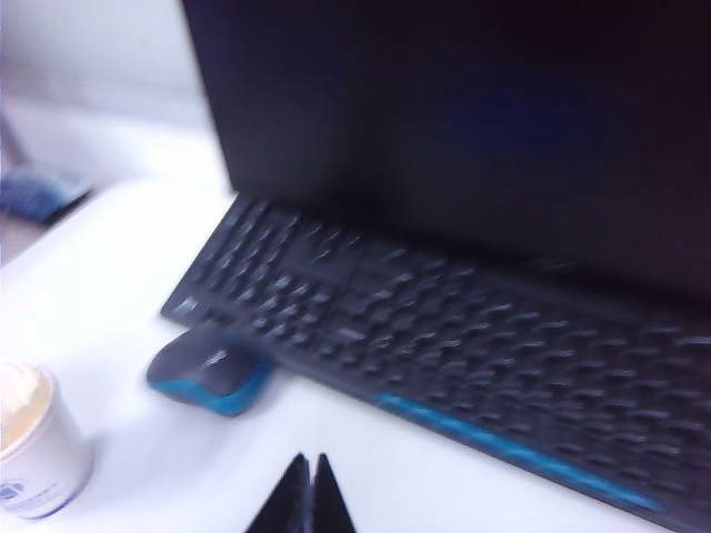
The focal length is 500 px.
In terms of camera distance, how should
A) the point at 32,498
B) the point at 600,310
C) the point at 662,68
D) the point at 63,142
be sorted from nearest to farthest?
1. the point at 662,68
2. the point at 32,498
3. the point at 600,310
4. the point at 63,142

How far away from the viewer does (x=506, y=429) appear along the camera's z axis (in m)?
0.331

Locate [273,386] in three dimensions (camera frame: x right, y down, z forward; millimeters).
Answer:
(-68, 95, 393)

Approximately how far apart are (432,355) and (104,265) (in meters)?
0.350

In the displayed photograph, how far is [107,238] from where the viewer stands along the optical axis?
1.789ft

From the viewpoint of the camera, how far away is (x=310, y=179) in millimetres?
404

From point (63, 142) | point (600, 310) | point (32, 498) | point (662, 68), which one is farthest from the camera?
point (63, 142)

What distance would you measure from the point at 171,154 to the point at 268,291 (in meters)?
0.238

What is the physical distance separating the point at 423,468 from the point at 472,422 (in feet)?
0.147

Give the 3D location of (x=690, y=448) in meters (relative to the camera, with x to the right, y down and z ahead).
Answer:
(0.200, 0.112, 0.308)

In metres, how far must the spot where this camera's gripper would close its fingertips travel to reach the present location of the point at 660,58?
0.253

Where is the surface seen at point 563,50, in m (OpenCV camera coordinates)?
(0.103, -0.110, 0.260)

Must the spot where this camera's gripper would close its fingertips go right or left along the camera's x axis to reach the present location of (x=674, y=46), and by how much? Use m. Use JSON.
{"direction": "right", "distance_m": 0.156}

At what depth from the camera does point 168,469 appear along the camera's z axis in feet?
1.147

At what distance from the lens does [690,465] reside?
0.995 ft

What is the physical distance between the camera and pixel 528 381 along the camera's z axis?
13.55 inches

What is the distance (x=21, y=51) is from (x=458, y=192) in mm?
551

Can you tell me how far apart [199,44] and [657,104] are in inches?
11.44

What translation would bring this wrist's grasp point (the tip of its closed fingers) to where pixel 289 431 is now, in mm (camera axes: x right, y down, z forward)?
(-43, 83, 269)

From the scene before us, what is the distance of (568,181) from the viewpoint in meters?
0.310

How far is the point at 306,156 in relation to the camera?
388 millimetres

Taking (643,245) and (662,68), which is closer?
(662,68)

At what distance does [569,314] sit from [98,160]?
22.42 inches

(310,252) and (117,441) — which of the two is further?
(310,252)

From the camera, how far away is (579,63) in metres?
0.261

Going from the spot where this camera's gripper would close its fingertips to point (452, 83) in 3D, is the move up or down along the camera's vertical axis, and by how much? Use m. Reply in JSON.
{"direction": "up", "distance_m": 0.143}

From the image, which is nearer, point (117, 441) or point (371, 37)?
point (371, 37)
